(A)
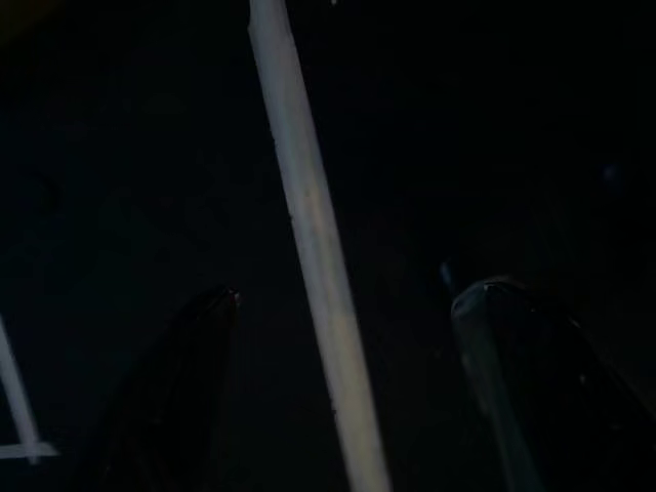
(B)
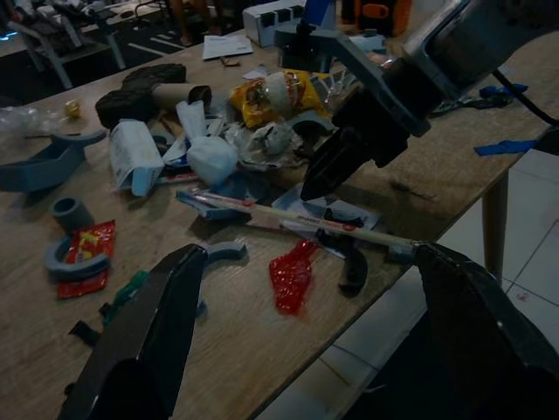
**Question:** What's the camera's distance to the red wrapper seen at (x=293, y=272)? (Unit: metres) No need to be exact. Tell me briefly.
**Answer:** 0.27 meters from the camera.

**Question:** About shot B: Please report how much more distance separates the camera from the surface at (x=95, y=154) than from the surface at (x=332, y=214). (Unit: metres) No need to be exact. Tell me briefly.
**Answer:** Close to 0.14 meters.

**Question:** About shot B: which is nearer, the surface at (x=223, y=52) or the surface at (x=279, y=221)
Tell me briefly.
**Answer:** Going with the surface at (x=279, y=221).

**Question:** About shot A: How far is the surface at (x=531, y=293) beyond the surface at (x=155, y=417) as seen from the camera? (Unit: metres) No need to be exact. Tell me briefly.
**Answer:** Something like 0.03 meters.

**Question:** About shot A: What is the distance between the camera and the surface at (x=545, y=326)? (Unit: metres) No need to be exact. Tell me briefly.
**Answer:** Close to 0.08 meters.

